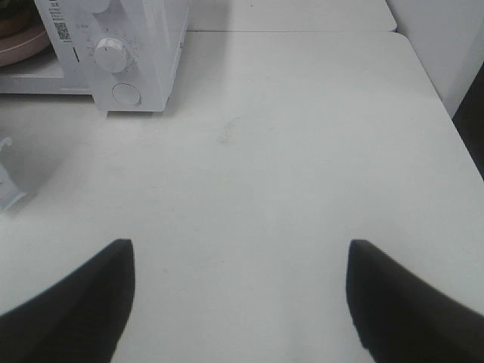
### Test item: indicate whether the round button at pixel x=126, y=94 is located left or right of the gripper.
Pretty sure it's left.

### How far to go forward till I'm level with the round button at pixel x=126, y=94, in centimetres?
Still 40.0 cm.

